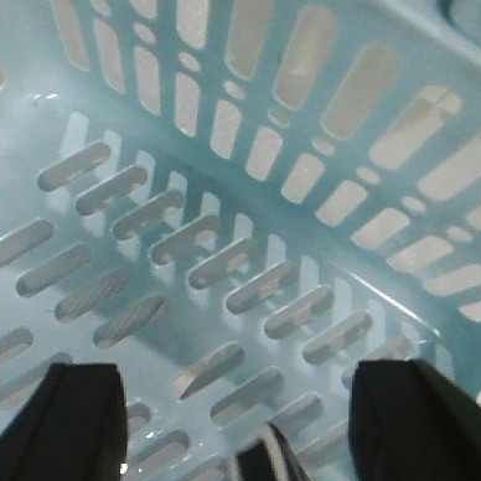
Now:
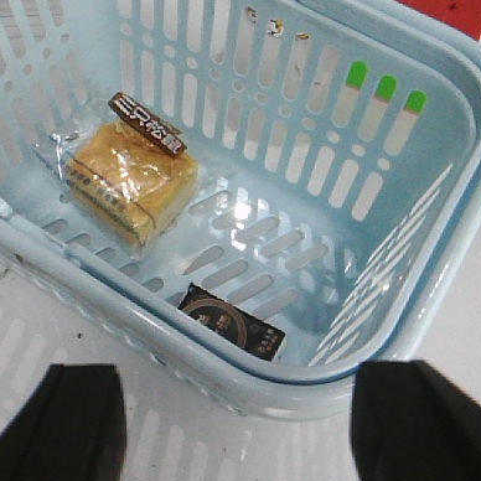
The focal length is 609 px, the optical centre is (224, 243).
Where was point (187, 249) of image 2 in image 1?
[188, 351]
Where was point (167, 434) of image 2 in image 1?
out of view
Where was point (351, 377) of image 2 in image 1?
out of view
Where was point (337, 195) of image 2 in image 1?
[442, 282]
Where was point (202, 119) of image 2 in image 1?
[210, 132]
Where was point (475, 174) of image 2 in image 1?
out of view
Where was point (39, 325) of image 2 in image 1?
out of view
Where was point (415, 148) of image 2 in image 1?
out of view
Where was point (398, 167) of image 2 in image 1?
out of view
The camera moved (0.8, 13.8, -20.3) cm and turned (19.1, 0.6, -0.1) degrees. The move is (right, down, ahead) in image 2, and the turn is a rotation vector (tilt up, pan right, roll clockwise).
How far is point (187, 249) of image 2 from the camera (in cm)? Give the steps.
Match in image 1: (188, 351)
Lens distortion: small
Corrected for the turn = (188, 351) rotated by (-19.1, -0.6, 0.1) degrees = (176, 583)
Shift in y = 583 − 249 = 334 px
Pixels from centre = 583 − 243 = 340 px
Depth = (focal length × move down − pixels from centre × move ahead) / shift = (609 × 13.8 − 340 × (-20.3)) / 334 = (8404.2 − (-6902)) / 334 = 15306.2 / 334 = 45.8 cm
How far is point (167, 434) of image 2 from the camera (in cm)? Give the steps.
Match in image 1: out of view, so can't triangulate
Estimated depth ≈ 40.3 cm
